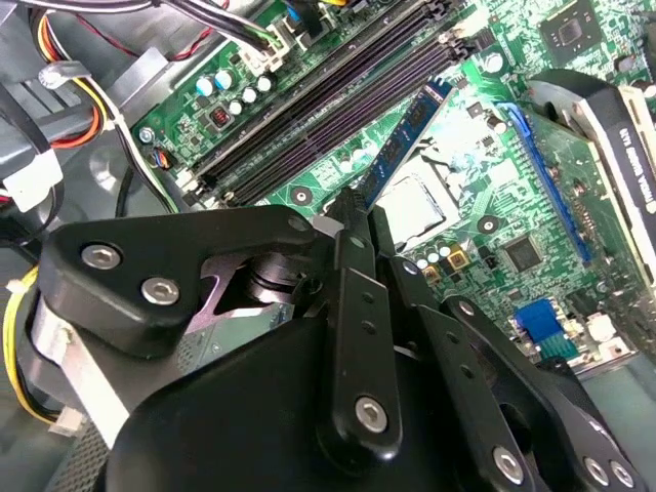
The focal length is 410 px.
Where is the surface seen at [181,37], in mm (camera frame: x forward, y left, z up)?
(198, 71, 101)

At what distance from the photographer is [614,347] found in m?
0.23

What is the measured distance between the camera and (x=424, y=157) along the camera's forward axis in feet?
0.69

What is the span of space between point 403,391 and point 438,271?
167 millimetres

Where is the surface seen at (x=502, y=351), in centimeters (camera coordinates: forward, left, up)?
(10.9, -4.8, -2.9)

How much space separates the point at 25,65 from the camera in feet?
0.63

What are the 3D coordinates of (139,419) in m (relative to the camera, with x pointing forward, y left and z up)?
(0.056, 0.026, -0.025)

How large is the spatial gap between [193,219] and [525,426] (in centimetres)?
9.4

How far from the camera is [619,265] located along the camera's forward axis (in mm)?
177

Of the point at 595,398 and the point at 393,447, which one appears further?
the point at 595,398

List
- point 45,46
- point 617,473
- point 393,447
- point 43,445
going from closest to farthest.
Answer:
point 393,447, point 617,473, point 45,46, point 43,445

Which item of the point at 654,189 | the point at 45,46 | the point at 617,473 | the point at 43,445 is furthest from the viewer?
the point at 43,445

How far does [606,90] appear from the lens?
0.422 feet

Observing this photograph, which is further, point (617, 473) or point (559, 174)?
point (559, 174)

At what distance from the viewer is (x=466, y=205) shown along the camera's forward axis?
0.734ft

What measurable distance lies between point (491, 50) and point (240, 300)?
0.529 ft

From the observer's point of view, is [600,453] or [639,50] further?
[639,50]

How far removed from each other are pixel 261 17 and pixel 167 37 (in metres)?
0.05

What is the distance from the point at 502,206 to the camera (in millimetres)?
223

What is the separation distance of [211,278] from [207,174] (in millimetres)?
122

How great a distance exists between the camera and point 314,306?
4.20 inches

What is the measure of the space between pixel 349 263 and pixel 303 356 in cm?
3.7

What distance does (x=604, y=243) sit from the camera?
0.592 ft
